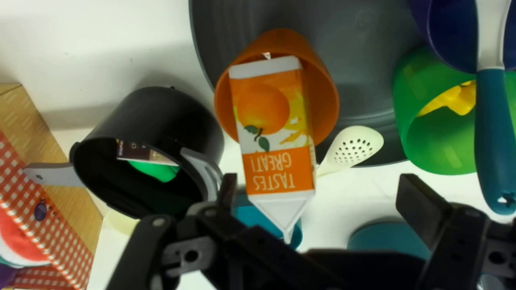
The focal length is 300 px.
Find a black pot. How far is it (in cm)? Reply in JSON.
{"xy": [158, 119], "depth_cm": 23.7}
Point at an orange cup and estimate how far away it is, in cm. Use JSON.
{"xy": [282, 42], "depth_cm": 18.0}
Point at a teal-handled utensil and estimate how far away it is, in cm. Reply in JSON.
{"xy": [495, 139], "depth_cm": 14.5}
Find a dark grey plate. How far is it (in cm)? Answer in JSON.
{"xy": [360, 33], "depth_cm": 23.4}
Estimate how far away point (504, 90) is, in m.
0.150
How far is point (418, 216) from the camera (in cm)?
13.8
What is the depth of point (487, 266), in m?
0.113
